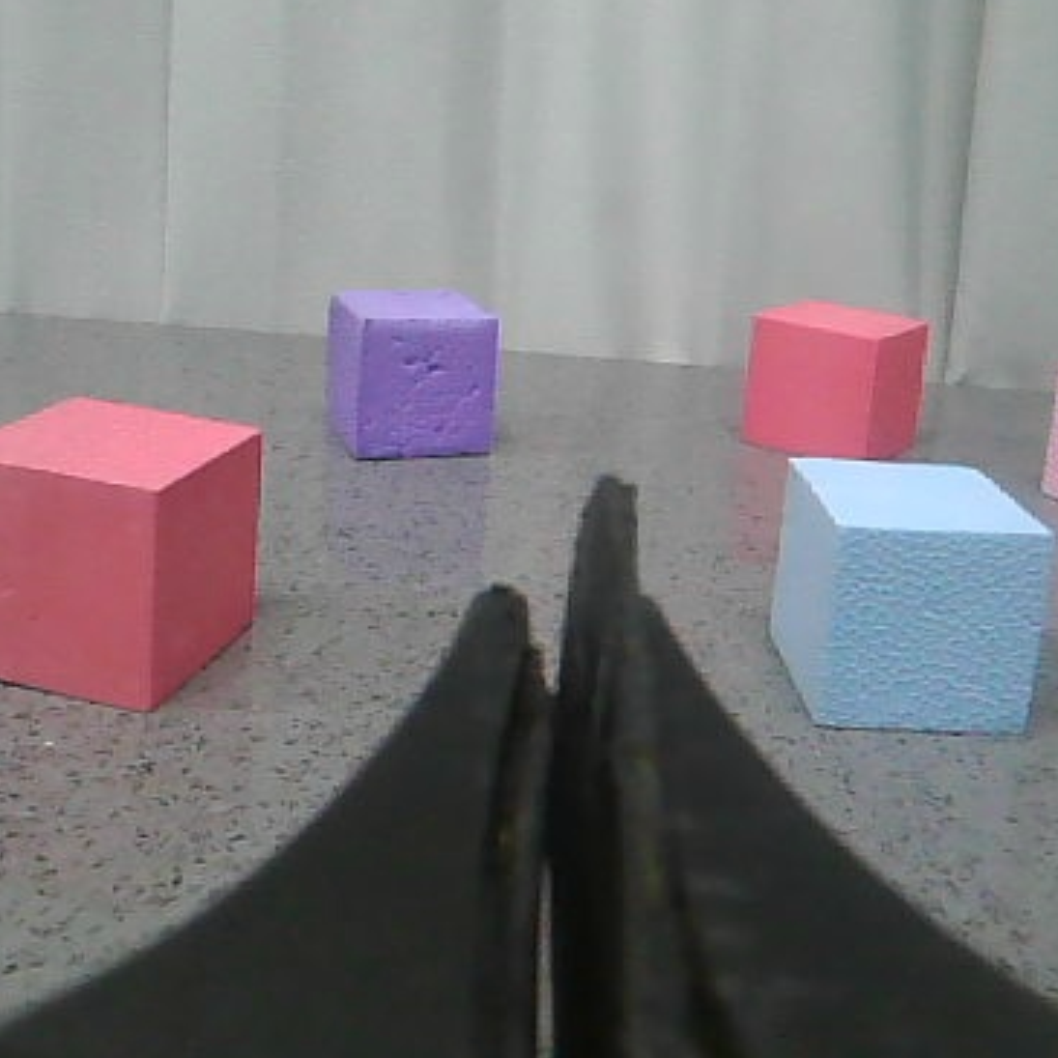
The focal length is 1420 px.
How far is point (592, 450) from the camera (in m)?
0.628
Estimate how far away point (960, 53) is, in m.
0.781
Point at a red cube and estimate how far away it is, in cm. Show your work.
Location: (839, 369)
Endpoints: (749, 373), (923, 387)
Span in the image = √((923 − 749)² + (387 − 373)²) = 175 px
Physical span ≈ 8.1 cm
Depth = focal length × physical span ÷ span in the image = 1420 × 8.1 ÷ 175 = 65.7 cm
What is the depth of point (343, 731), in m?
0.368
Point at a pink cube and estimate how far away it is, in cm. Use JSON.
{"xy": [102, 520], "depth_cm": 35.9}
